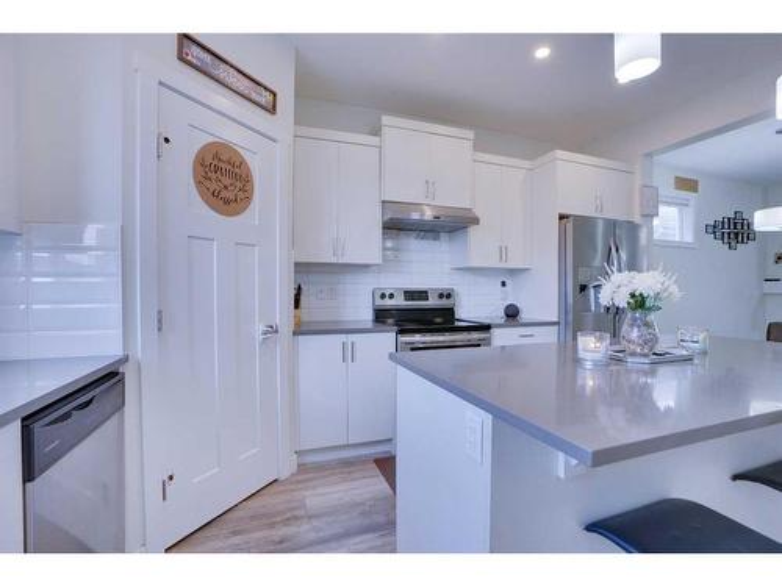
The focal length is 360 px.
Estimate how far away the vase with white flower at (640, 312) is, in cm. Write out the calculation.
Edges: (639, 270), (639, 356)
Actual size: about 31.0 cm
Size in pixels = 356 - 270 = 86 px
Distance from the camera = focal length * actual size / size in pixels = 360 * 31.0 / 86 = 129.8 cm
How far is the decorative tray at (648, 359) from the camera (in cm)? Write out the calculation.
Edges: (608, 355), (694, 356)
Actual size: about 30.9 cm
Size in pixels = sqrt((694 - 608)^2 + (356 - 355)^2) = 86 px
Distance from the camera = focal length * actual size / size in pixels = 360 * 30.9 / 86 = 129.3 cm
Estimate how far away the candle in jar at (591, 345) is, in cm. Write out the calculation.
Edges: (576, 347), (610, 347)
Actual size: about 11.7 cm
Size in pixels = 610 - 576 = 34 px
Distance from the camera = focal length * actual size / size in pixels = 360 * 11.7 / 34 = 123.9 cm
